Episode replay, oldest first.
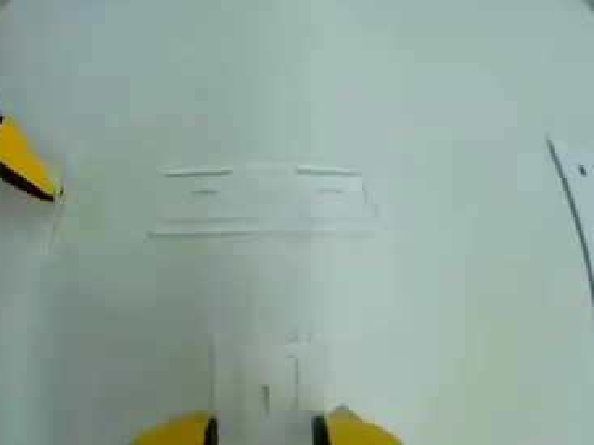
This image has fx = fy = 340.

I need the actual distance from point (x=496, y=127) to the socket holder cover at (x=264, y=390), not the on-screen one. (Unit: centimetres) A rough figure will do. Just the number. 21
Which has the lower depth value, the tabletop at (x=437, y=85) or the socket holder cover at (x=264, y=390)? socket holder cover
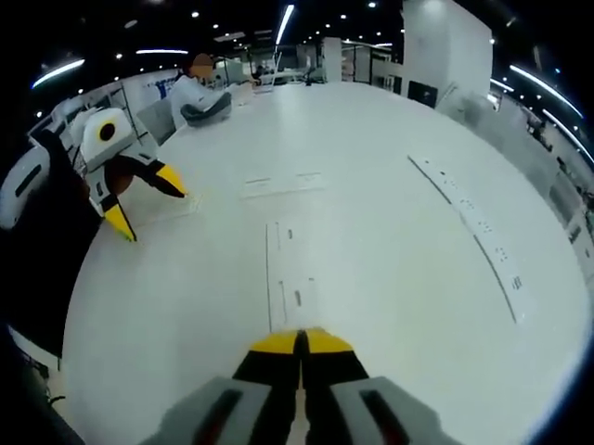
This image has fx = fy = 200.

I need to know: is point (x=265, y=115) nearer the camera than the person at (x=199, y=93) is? Yes
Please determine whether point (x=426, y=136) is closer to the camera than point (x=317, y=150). No
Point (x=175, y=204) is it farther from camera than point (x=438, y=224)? Yes
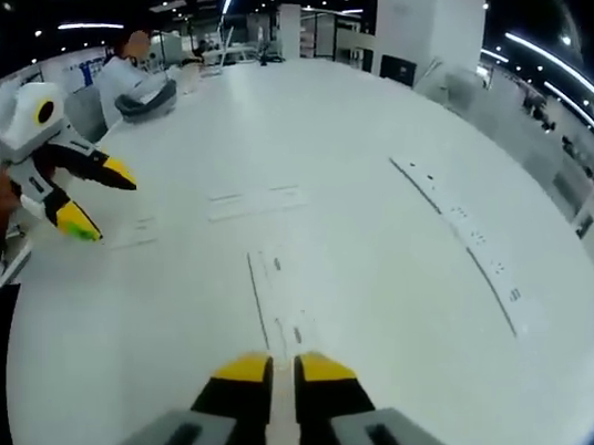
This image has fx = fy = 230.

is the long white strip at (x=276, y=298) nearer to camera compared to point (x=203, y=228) Yes
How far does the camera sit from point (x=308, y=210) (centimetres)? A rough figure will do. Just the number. 23
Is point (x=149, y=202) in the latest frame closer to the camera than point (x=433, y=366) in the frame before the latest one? No
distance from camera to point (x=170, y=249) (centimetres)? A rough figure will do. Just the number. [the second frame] 17
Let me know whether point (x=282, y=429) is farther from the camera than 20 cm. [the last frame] No
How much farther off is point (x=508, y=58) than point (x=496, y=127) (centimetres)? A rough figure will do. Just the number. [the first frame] 4
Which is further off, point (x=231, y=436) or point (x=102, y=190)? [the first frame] point (x=102, y=190)
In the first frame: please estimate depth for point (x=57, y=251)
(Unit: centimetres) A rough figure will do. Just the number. 13
